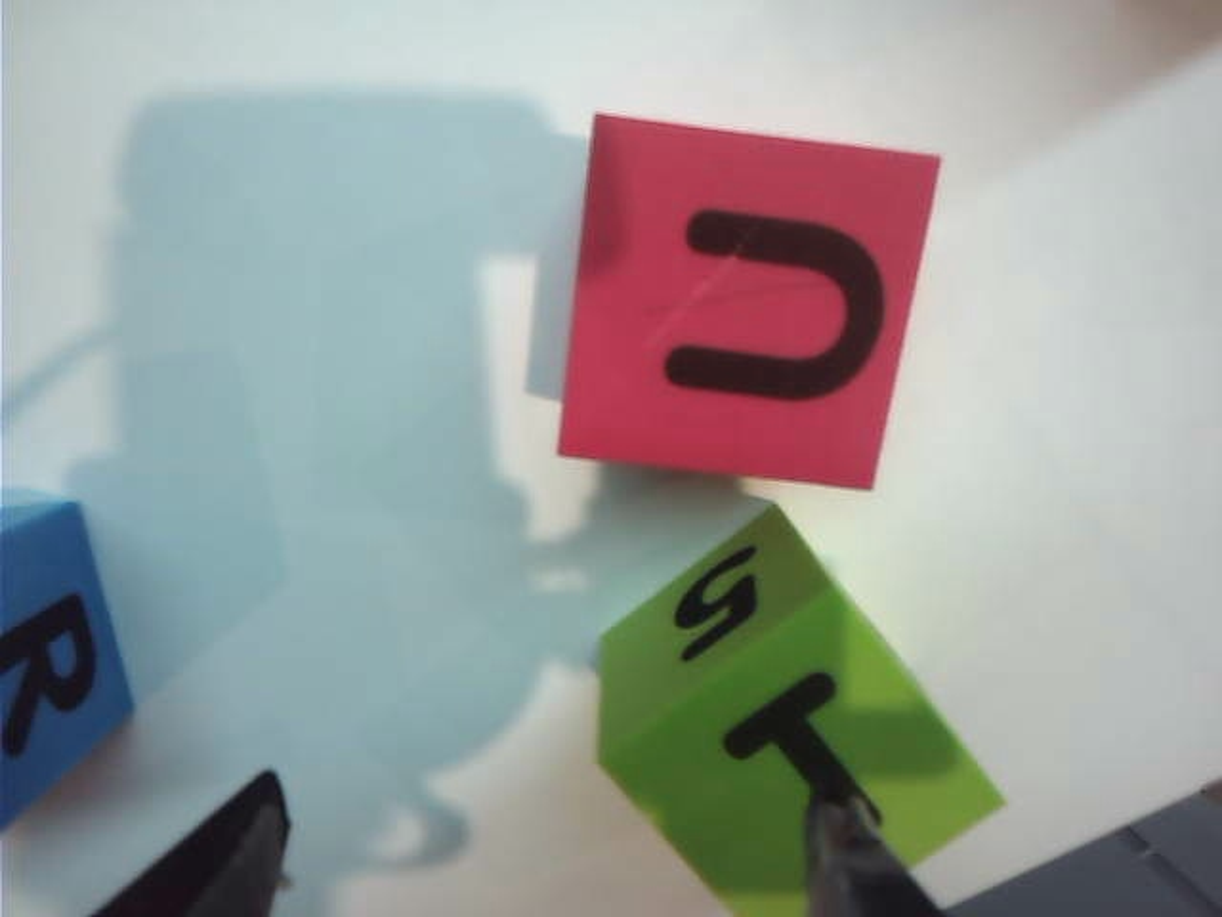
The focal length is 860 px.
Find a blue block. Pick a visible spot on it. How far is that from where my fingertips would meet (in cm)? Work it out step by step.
Where the fingertips would meet: pixel (542, 808), depth ~ 9.5 cm
Blue block: pixel (65, 692), depth ~ 17.4 cm
Forward = object depth - fingertip depth = 17.4 - 9.5 = 7.9 cm
Right of the fingertips ~ -10.3 cm
Down from the fingertips ~ 0.8 cm
Total distance = sqrt(forward**2 + right**2 + down**2) = sqrt(7.9**2 + (-10.3)**2 + 0.8**2) = 13.0 cm
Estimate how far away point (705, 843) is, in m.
0.150
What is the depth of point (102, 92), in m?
0.168
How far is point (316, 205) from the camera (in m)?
0.173
